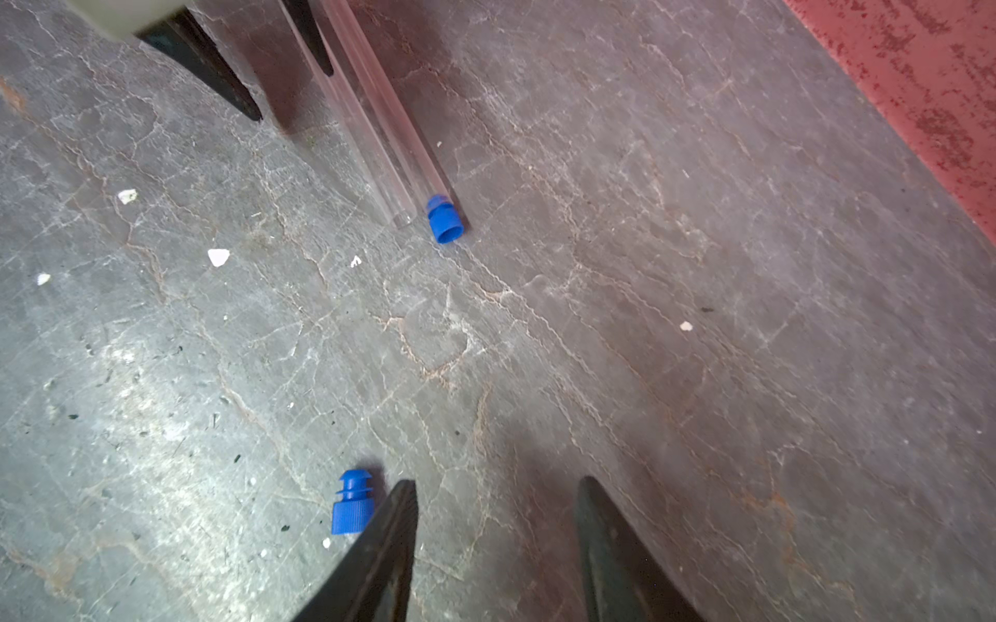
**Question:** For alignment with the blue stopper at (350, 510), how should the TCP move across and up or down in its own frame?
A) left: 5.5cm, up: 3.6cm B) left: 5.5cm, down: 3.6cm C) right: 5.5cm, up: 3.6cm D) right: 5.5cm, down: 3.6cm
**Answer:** B)

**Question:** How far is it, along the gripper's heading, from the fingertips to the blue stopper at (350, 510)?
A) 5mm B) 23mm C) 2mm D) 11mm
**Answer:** B)

